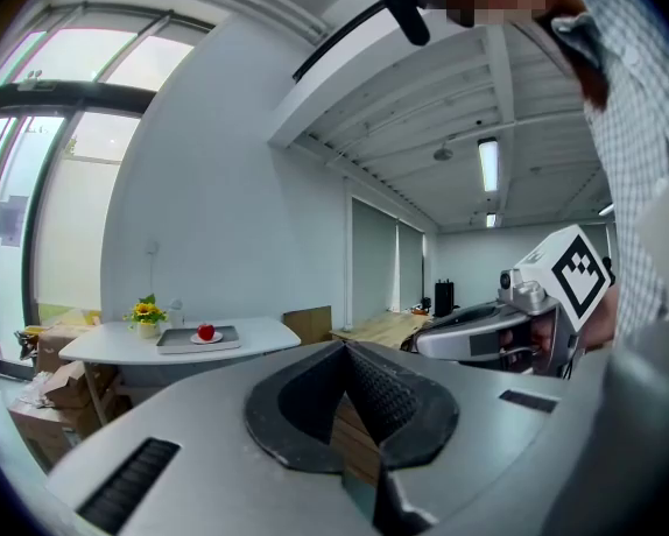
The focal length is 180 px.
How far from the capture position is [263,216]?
1.468 metres

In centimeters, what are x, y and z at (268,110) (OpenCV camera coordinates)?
(-71.7, -166.7, 140.2)

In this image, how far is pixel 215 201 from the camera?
3.870 ft

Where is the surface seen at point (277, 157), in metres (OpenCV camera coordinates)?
(-0.574, -1.097, 1.531)

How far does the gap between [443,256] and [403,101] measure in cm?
450.7

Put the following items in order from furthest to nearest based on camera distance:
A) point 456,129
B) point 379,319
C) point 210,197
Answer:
point 379,319 → point 456,129 → point 210,197

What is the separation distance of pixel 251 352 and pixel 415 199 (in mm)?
3648

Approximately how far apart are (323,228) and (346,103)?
1.314m

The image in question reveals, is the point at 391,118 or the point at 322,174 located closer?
the point at 391,118

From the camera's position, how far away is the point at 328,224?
1.992 metres

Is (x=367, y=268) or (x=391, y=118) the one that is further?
(x=367, y=268)

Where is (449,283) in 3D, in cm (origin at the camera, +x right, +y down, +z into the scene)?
(322.0, 47.2, 439.7)

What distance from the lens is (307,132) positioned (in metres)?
1.619

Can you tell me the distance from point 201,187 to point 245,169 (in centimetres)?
41.7

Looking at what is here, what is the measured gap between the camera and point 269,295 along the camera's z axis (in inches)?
59.30

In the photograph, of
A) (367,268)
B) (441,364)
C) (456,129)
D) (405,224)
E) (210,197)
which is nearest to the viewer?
(441,364)

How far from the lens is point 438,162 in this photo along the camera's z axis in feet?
6.267

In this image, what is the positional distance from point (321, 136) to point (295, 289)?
172.0 cm

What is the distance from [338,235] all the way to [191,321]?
66.97 inches

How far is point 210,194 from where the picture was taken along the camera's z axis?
45.21 inches

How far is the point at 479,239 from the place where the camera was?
3.931 meters

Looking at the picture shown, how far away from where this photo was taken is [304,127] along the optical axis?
4.205ft
